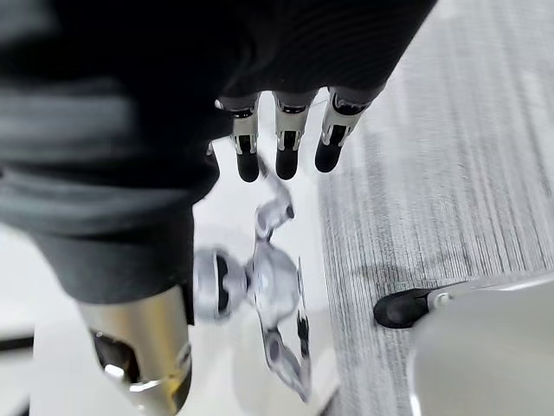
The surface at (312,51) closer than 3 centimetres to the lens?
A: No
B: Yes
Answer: A
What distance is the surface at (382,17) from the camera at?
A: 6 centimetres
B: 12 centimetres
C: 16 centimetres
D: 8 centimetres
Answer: A
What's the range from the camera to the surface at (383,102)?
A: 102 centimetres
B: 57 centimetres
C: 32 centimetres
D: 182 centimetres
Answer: B
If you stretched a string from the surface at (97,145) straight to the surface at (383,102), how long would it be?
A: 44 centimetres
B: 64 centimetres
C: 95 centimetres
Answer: B
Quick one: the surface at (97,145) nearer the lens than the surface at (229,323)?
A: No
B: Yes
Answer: B
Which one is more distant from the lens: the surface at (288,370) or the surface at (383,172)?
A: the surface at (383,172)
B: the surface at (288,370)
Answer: A
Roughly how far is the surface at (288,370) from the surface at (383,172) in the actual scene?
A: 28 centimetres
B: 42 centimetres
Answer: B
